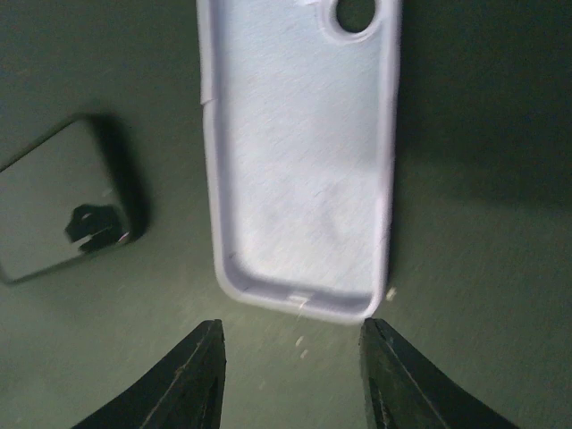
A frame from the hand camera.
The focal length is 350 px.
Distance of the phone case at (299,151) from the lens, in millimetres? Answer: About 144 millimetres.
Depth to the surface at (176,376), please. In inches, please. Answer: The camera is 2.5 inches from the surface at (176,376).
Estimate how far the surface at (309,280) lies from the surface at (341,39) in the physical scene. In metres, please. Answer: That's roughly 0.097 metres.
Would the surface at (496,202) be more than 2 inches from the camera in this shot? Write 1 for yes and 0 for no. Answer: 1
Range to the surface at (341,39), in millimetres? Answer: Around 127 millimetres.
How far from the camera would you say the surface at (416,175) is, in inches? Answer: The surface at (416,175) sits about 5.1 inches away.
